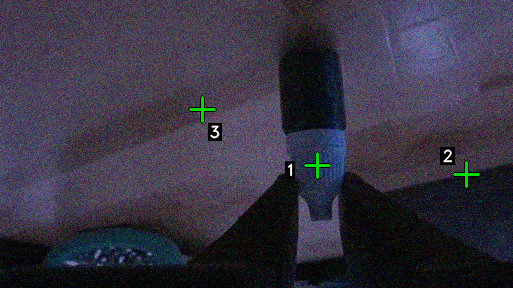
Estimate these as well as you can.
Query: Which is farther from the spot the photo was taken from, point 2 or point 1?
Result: Point 2
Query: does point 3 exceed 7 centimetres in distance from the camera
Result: Yes
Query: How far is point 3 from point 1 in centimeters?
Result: 5.5 centimetres
